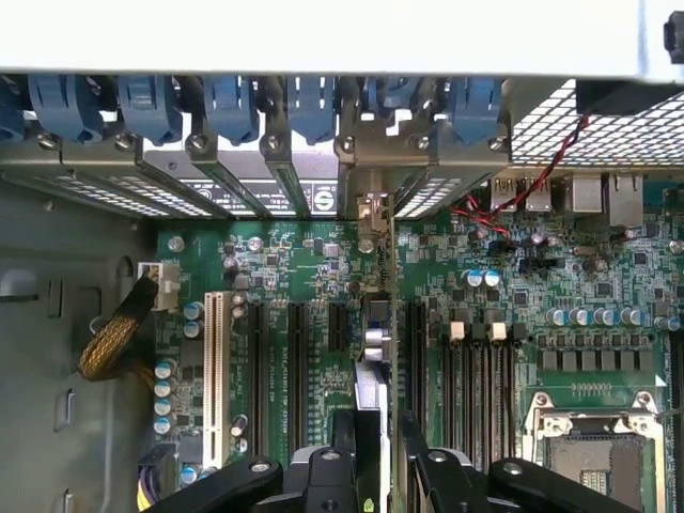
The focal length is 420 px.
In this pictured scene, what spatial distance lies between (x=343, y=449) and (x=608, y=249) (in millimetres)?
197

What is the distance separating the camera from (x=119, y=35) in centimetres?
7.2

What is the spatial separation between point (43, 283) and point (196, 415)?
0.10m

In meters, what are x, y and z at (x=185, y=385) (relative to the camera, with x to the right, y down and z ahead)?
(-0.081, 0.064, 0.218)

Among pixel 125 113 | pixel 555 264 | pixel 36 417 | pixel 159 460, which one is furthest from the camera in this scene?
pixel 555 264

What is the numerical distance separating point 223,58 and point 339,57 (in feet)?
0.07

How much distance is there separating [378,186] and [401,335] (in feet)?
0.33

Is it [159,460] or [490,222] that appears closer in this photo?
[159,460]

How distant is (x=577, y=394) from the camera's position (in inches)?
8.76

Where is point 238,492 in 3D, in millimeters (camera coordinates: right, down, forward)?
(-20, 45, 82)

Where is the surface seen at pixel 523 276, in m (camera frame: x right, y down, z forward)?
(0.098, 0.008, 0.225)

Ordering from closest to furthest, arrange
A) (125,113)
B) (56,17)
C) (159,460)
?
(56,17)
(125,113)
(159,460)

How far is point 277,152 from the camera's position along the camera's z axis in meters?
0.12

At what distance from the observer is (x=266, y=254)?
22.4 centimetres

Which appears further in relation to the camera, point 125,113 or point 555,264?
point 555,264

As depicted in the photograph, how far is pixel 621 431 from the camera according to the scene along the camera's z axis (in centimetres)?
22.1

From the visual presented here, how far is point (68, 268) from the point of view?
16.1 cm

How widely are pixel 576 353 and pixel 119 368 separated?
226 millimetres

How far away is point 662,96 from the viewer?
0.09 meters

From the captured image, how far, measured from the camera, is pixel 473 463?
8.60 inches

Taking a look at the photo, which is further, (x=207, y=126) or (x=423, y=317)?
(x=423, y=317)

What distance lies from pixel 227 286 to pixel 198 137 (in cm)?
12.1

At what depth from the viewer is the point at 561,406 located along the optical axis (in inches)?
8.75
